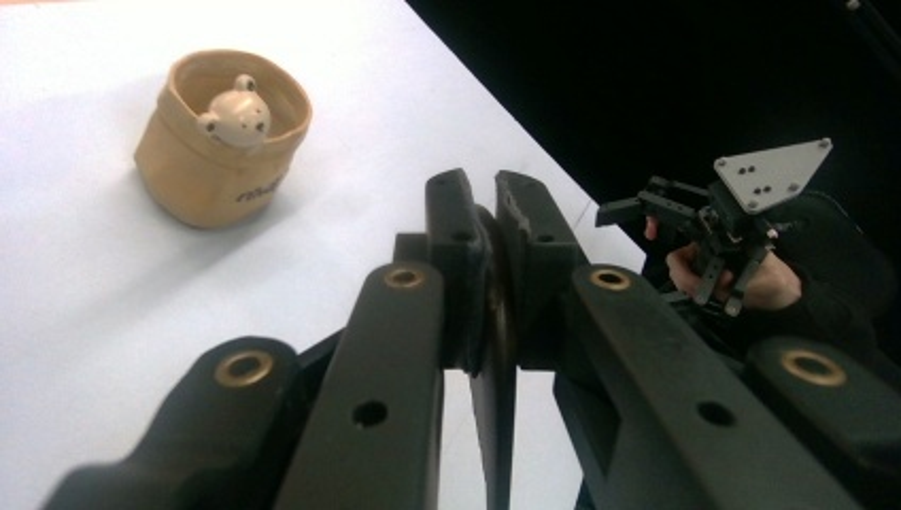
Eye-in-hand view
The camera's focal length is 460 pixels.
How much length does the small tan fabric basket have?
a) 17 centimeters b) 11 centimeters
b

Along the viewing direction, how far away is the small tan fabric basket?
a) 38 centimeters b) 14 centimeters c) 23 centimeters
c

